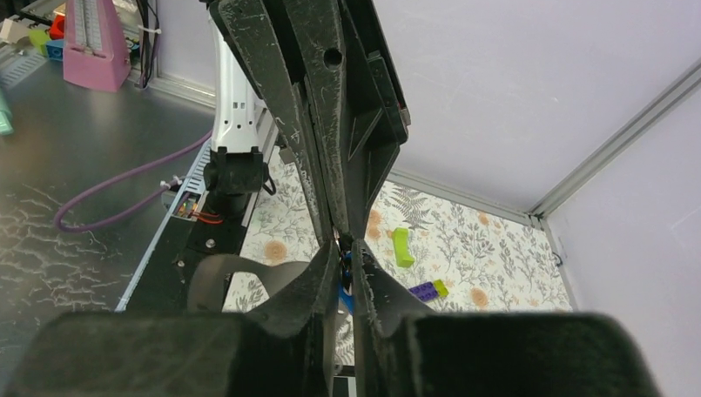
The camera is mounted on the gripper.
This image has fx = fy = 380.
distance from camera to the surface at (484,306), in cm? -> Around 72.7 cm.
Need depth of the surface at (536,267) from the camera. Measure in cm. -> Around 85.3 cm.
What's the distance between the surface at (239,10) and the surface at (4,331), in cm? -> Around 50.9 cm.
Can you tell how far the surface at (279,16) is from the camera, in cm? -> Around 16.3 cm.
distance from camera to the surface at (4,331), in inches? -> Around 17.1 in.
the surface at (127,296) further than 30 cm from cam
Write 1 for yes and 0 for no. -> 1
